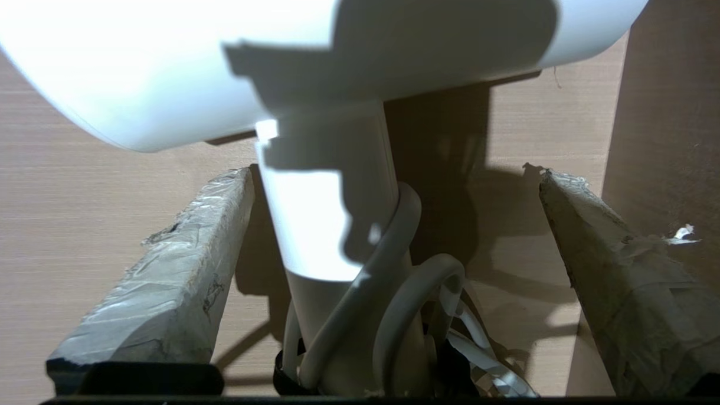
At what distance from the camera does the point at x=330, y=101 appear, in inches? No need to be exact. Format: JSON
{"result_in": 4}
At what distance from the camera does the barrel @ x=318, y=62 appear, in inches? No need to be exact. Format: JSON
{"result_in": 3}
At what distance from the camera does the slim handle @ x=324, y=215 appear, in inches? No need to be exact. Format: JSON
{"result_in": 4}
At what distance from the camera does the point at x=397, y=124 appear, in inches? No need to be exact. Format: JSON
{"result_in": 5}
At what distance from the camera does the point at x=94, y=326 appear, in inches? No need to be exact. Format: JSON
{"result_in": 3}
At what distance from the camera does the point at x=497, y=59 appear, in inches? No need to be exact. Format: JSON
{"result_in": 4}
